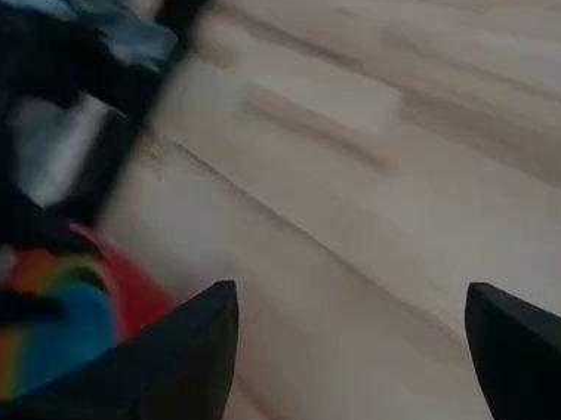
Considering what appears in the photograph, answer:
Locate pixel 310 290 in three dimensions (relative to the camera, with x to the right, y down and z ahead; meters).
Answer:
(0.024, 0.063, 0.379)

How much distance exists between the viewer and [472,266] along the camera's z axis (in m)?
0.301

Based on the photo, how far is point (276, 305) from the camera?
39.7 cm

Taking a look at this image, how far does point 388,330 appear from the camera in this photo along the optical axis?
327mm

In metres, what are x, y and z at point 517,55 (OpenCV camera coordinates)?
(0.160, -0.104, 0.315)

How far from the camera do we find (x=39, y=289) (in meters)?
0.440

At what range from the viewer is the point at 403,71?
0.371m

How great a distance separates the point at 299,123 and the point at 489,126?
169 millimetres

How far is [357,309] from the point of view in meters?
0.347

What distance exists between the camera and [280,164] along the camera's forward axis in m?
0.433

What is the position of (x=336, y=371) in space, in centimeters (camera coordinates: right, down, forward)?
(4.1, 11.7, 34.5)

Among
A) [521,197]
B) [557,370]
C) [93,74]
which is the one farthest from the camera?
[93,74]

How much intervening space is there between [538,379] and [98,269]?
374mm

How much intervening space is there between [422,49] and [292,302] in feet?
0.731

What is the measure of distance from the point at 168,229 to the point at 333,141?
0.214 metres

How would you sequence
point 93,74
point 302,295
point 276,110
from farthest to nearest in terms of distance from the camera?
point 93,74, point 276,110, point 302,295

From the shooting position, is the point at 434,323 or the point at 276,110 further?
the point at 276,110

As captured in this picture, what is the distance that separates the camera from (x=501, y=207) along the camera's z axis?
298mm

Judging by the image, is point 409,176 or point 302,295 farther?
point 302,295

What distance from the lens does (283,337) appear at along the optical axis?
1.259 feet

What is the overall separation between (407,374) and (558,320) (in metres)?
0.250

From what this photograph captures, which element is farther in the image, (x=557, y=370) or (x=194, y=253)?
(x=194, y=253)

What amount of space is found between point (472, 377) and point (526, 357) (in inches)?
9.09
